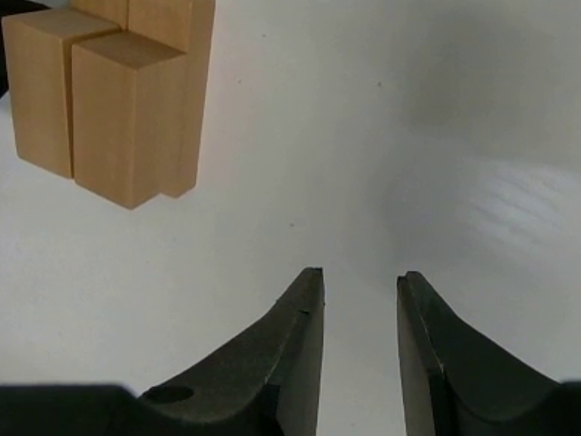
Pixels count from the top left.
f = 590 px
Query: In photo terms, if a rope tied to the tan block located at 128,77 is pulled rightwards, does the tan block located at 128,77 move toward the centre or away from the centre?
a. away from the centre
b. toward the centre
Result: b
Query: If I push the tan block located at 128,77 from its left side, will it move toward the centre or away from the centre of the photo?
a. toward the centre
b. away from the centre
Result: a
